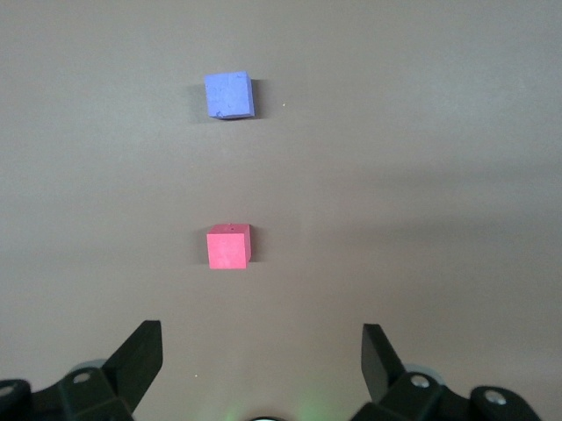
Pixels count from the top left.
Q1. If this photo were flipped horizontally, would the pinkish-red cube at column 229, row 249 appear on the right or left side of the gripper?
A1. Right

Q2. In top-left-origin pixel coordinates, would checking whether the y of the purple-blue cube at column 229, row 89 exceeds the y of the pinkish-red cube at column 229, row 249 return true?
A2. No

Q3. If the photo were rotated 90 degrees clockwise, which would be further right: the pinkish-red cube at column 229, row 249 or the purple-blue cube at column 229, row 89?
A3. The purple-blue cube

